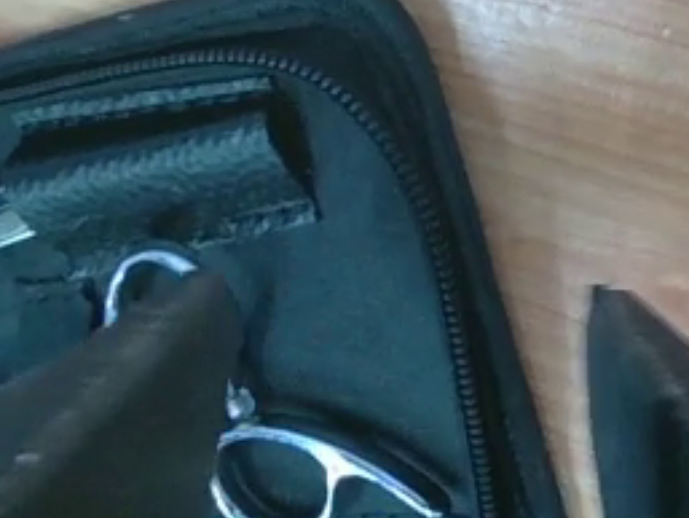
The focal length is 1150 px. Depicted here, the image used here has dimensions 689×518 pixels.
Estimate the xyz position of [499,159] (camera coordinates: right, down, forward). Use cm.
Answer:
(2.3, -1.5, 16.6)

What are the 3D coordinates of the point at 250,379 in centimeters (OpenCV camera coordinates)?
(-1.5, 1.9, 19.4)

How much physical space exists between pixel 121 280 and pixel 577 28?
8.7 centimetres

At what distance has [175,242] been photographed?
0.189m

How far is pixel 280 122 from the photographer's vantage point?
171mm

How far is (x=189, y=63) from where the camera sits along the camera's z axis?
0.558 ft

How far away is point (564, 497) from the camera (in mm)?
183

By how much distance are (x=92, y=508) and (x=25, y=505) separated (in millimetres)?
13

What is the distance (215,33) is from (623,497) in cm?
9.8

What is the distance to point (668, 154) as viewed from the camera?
0.153m

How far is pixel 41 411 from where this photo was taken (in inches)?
3.97

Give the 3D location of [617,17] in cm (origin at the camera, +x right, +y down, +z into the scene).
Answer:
(3.7, -3.2, 15.0)

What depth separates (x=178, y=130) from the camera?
0.179 metres

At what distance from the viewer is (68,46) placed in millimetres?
187

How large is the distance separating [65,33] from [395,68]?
0.059 m

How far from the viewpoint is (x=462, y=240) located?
0.550 feet
